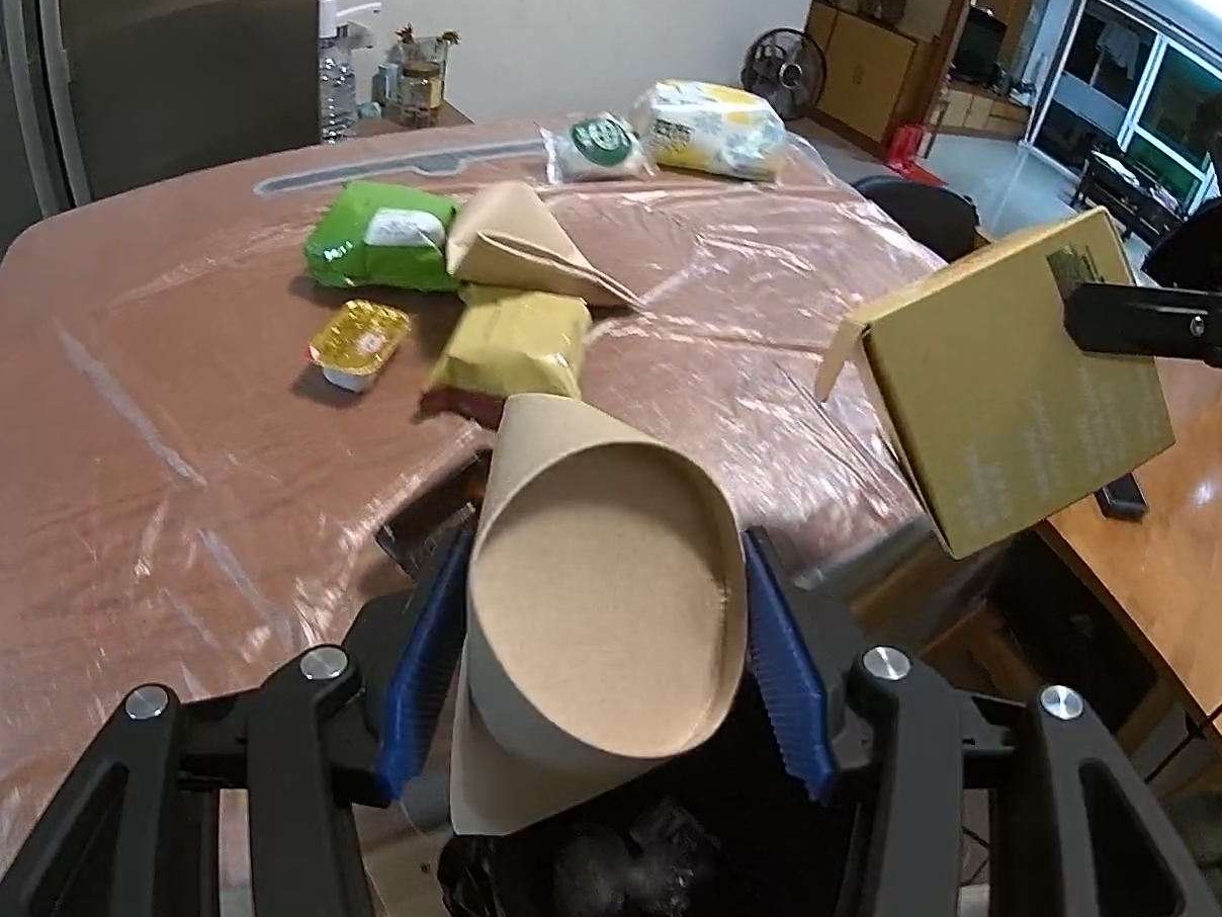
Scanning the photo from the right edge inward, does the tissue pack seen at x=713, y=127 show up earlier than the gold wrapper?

yes

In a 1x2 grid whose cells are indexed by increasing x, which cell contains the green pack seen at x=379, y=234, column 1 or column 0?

column 0

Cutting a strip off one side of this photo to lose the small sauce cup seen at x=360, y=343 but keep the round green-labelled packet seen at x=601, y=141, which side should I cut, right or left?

left

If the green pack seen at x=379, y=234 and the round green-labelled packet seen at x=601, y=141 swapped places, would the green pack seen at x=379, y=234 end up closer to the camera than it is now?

no

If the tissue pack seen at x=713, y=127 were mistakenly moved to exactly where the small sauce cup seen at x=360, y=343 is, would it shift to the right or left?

left

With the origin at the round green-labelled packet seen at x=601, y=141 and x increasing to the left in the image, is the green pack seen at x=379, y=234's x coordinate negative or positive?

positive

